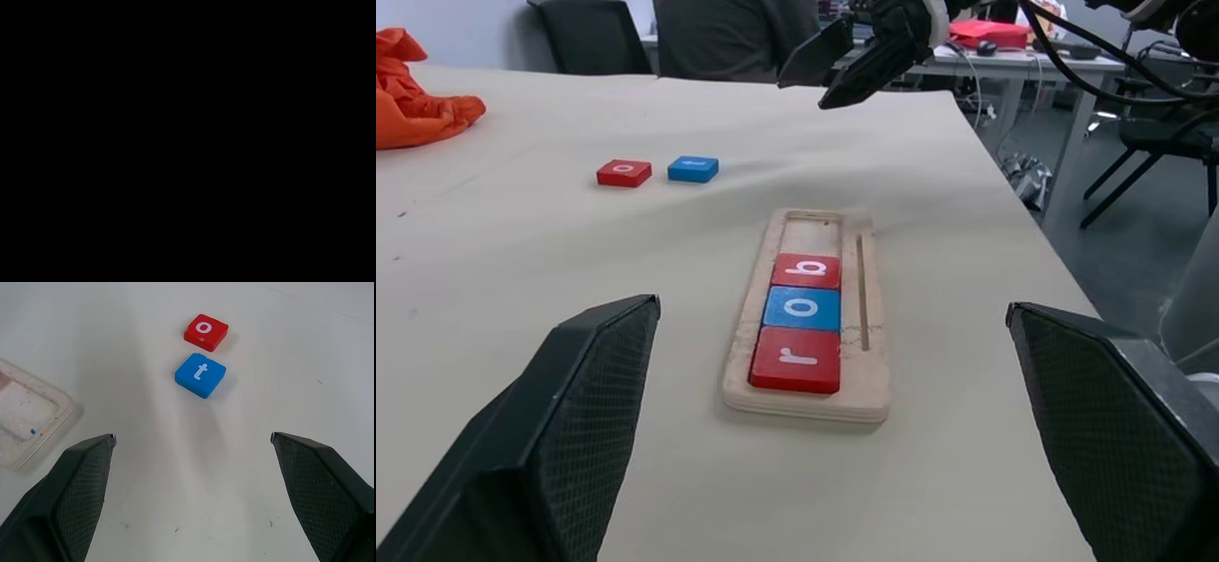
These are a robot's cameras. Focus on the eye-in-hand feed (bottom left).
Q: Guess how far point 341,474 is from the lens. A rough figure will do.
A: Around 65 millimetres.
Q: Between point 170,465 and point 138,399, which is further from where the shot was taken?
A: That's point 138,399.
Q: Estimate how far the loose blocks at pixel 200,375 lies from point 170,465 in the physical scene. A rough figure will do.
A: It comes to 77 millimetres.
